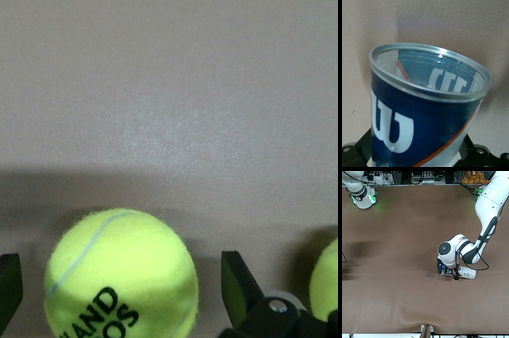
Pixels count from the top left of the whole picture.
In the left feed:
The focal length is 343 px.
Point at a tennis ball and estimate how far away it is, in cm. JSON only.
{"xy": [121, 279], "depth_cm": 12.6}
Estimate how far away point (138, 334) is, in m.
0.123
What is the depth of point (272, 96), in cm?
19.8
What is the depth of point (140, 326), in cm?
12.3
